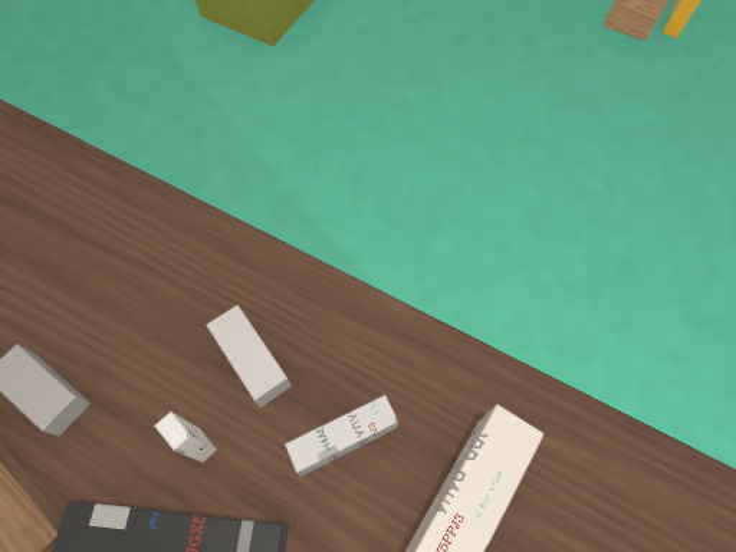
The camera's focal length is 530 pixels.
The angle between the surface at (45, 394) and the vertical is 90°.
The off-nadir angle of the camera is 25°.
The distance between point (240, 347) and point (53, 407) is 12.4 cm.
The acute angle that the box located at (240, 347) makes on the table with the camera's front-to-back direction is 37°.
